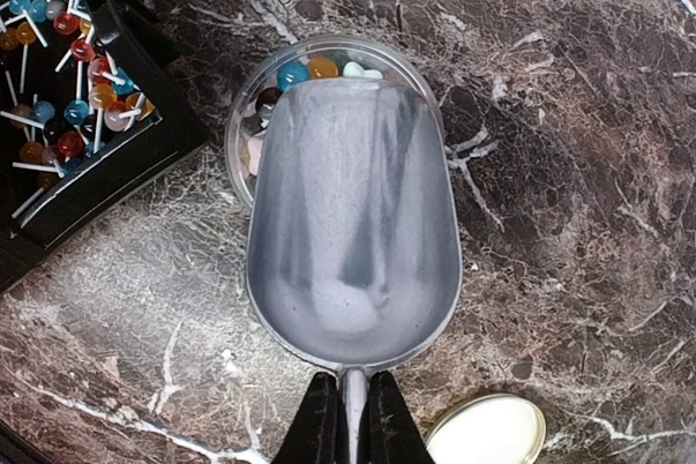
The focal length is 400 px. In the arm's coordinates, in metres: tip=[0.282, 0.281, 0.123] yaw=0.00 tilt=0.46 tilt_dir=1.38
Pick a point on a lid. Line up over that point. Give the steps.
Lid: pixel (495, 428)
Where the gripper would land: (351, 388)
Gap right in the picture ≈ 0.102 m
Gap up in the picture ≈ -0.102 m
Picture right, in the arm's axes = (cos(yaw), sin(yaw)) = (cos(0.00), sin(0.00)) = (1.000, 0.000)
Picture up, in the arm's axes = (-sin(yaw), cos(yaw)) = (0.000, 1.000)
Move = gap right * picture right + gap up * picture up = 0.102 * (1.000, 0.000) + (-0.102) * (0.000, 1.000) = (0.102, -0.102) m
Target = tip + move = (0.282, 0.281) + (0.102, -0.102) = (0.384, 0.179) m
Distance to move = sqrt(0.102^2 + (-0.102)^2) = 0.144 m
Already lined up (within 0.02 m)? 0.144 >= 0.02, so no
